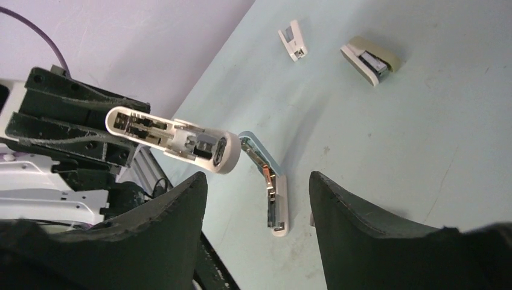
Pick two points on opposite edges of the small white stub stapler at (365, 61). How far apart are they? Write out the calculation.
True size ≈ 5.1 cm
Opposite edges: (357, 70), (380, 47)
Size in the image = √((380 - 357)² + (70 - 47)²) = 33 px
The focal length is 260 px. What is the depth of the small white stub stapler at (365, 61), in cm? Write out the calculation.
Distance from the camera = focal length · true size / size in the image = 260 · 5.1 / 33 = 40.2 cm
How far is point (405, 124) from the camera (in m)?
0.372
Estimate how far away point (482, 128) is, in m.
0.316
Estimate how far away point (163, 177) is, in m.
0.684
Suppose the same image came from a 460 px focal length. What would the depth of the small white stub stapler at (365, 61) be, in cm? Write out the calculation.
Distance from the camera = focal length · true size / size in the image = 460 · 5.1 / 33 = 71.1 cm
